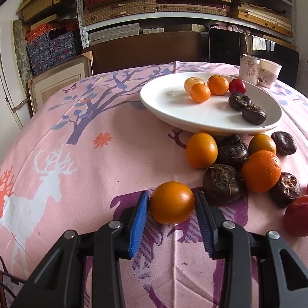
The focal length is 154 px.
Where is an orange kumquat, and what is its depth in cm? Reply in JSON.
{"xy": [171, 202], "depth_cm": 11.0}
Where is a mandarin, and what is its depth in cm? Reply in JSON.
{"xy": [260, 171], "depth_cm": 12.3}
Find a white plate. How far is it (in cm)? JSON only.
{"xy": [163, 104], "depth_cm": 25.9}
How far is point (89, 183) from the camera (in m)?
0.160
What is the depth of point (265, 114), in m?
0.205
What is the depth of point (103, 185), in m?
0.158
